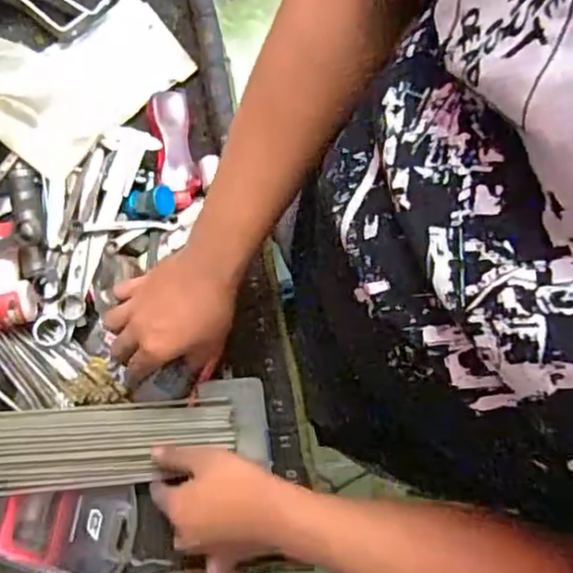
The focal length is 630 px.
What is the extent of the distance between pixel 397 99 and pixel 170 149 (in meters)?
0.33

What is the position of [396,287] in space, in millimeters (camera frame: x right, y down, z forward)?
(56, -1, 362)

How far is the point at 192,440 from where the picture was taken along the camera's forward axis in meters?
0.60

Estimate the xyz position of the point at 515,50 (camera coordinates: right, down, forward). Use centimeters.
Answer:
(8.8, -9.5, 26.7)

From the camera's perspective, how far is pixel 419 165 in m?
0.34

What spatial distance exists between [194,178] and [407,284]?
0.34 meters

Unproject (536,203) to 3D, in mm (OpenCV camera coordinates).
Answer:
(106, -38, 305)

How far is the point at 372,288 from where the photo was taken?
37.1 centimetres

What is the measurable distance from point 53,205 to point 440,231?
1.366ft

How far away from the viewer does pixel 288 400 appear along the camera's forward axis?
0.64 metres

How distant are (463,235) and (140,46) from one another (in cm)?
47.9

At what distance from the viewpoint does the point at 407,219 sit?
13.55 inches

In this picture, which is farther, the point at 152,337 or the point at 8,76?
the point at 8,76

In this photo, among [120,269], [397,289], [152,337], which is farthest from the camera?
[120,269]

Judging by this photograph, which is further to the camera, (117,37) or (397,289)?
(117,37)

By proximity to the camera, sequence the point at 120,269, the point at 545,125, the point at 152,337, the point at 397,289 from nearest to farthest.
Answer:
the point at 545,125, the point at 397,289, the point at 152,337, the point at 120,269

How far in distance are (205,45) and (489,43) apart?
0.45 m

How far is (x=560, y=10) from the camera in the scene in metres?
0.25

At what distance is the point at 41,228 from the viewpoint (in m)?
0.58

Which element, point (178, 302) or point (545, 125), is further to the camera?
point (178, 302)

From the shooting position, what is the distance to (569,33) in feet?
0.81

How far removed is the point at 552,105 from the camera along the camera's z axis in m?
0.25

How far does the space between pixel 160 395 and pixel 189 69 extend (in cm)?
35.1
